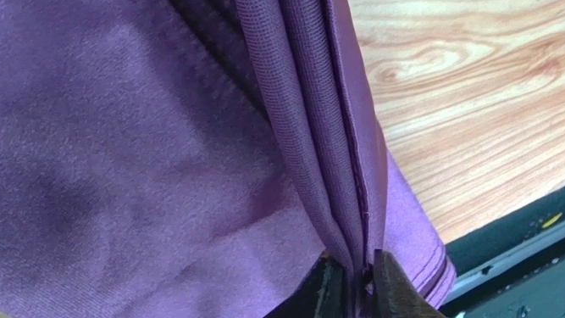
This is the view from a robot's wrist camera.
[request] Give the depth of pixel (265,116) relative to the camera. Use centimetres. Roughly is fine.
[reply] 16 cm.
[request] Distance of pixel (179,155) from the lens (centimetres)? Roughly is fine.
[reply] 15 cm.
[request] From pixel (277,167), how far is pixel (166,196) (centimetres)? Roughly is fine.
[reply] 3 cm.
[request] What's the distance from my viewpoint to pixel (390,203) (centimetres)? Roughly is fine.
[reply] 18 cm.
[request] Compare the depth of pixel (277,167) and pixel (217,2); which is closer to the camera?
[reply] Pixel (217,2).
[request] Distance of pixel (166,196) from the lens (centimetres)? Roughly is fine.
[reply] 16 cm.
[request] How far is pixel (254,264) from me, looking through this camera (centimetres)? Roughly is fine.
[reply] 17 cm.
